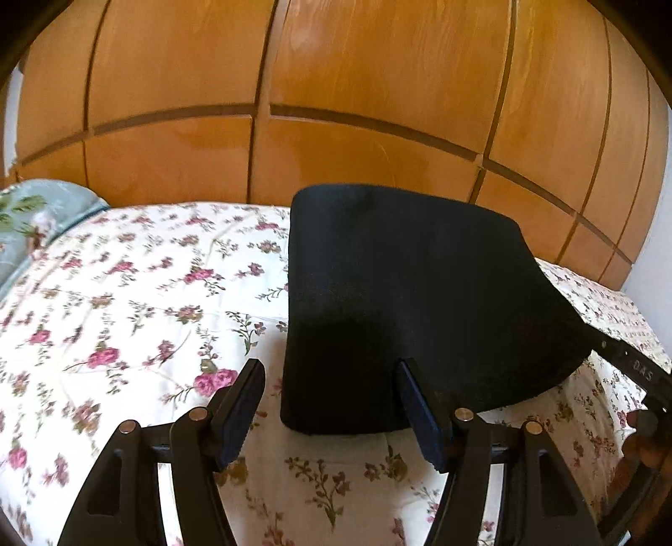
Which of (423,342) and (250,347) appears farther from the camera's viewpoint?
(250,347)

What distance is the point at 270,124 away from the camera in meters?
0.330

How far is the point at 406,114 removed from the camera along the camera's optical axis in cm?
32.5

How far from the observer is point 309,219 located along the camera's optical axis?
205 millimetres

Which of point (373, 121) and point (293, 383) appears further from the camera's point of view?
point (373, 121)

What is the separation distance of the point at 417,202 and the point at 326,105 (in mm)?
228

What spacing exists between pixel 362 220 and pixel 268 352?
128 millimetres

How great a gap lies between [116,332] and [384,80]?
1.488ft

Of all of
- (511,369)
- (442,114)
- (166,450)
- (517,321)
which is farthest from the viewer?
(442,114)

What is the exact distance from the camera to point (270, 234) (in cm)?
30.1

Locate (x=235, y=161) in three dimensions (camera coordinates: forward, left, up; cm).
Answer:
(36.0, 15.4, 20.7)

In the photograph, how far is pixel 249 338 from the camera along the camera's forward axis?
0.179m

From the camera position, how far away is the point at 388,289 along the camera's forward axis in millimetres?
166

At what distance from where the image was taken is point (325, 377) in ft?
0.416

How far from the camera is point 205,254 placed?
24.9 centimetres

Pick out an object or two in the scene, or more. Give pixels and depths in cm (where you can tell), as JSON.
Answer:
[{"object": "wooden panelled headboard", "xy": [336, 104], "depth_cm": 31.6}, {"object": "floral bedspread", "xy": [126, 302], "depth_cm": 17.4}, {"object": "pale green floral pillow", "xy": [30, 218]}, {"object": "black pants", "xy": [412, 293], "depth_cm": 16.8}]

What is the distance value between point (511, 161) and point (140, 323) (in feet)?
1.988

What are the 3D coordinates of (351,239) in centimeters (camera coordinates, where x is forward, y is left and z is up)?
(19.1, -1.6, 3.7)
